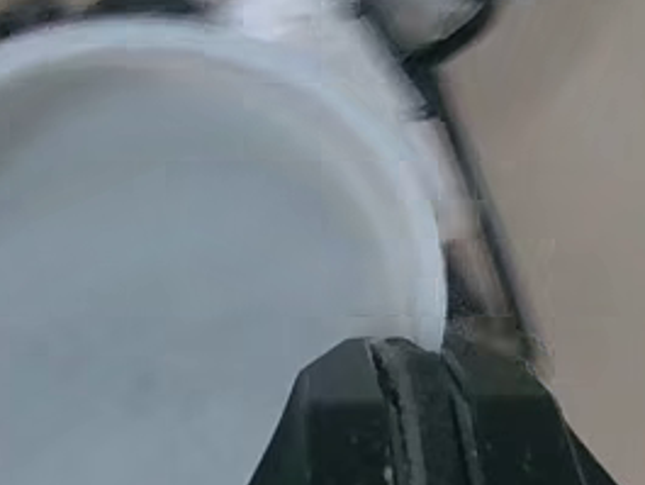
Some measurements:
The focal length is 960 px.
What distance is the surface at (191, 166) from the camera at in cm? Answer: Around 11 cm.
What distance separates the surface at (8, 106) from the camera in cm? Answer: Around 10 cm.
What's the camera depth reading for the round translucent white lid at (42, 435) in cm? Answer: Around 11 cm.
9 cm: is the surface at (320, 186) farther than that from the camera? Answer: Yes.
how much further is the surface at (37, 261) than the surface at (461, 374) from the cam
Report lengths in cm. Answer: Around 3 cm.
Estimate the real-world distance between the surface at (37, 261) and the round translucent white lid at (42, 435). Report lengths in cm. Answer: Around 2 cm.
